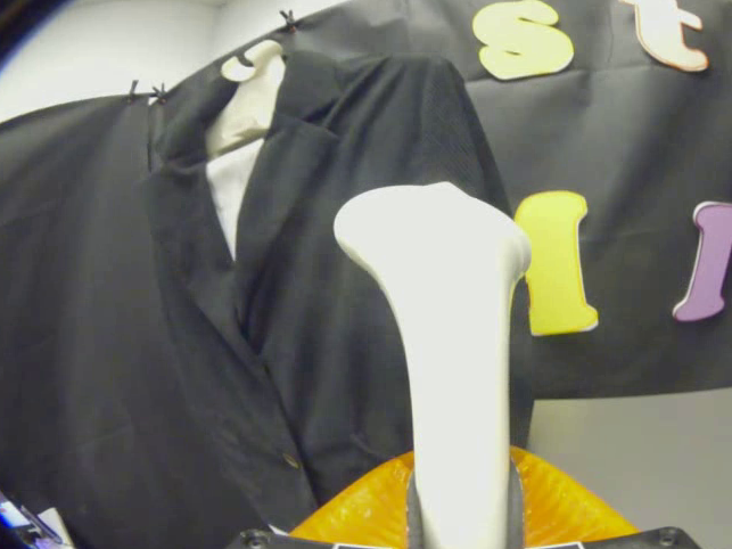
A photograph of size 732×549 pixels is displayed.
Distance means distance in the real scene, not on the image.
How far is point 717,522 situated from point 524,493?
1.014 feet

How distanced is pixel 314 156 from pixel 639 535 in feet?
1.052

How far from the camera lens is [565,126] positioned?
0.567m

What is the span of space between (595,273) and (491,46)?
0.570 meters

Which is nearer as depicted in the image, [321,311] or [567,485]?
[567,485]

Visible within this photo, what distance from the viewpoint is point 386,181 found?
28.1 centimetres

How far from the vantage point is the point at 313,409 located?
0.324 metres

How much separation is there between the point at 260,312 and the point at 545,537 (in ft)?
1.002

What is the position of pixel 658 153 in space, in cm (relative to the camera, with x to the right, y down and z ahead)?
(50.6, -28.2, 49.7)

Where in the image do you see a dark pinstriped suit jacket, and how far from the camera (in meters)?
[322,345], 0.312 meters

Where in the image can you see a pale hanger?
(253, 93)

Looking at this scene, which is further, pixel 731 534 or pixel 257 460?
pixel 257 460

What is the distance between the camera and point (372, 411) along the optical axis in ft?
0.985

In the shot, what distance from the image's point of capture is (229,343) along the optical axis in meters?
0.354

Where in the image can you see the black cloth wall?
(697, 185)

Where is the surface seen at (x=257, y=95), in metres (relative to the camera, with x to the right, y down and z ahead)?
(-0.131, -0.221, 0.352)

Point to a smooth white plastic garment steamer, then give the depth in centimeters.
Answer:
(449, 345), 12.5 centimeters

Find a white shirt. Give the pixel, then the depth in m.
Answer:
(231,190), 0.352 m

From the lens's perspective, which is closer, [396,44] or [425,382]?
[425,382]

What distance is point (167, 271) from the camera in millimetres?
403

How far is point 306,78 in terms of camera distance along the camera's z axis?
30.4cm

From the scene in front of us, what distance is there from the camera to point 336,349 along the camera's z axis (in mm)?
307
